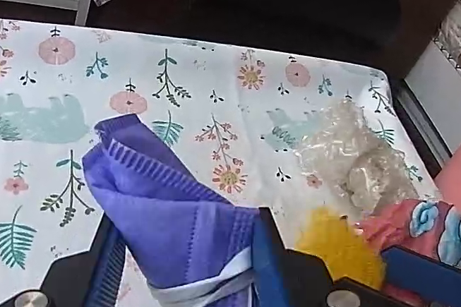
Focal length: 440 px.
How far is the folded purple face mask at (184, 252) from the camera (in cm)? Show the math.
True size: about 3.5 cm
Edge pixels: (145, 276), (256, 209)
Size in the image = sqrt((256 - 145)^2 + (276 - 209)^2) = 130 px
Depth = focal length * true size / size in the image = 440 * 3.5 / 130 = 11.8 cm
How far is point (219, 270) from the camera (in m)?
0.11
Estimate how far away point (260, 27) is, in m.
1.02
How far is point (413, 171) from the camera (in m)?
0.30
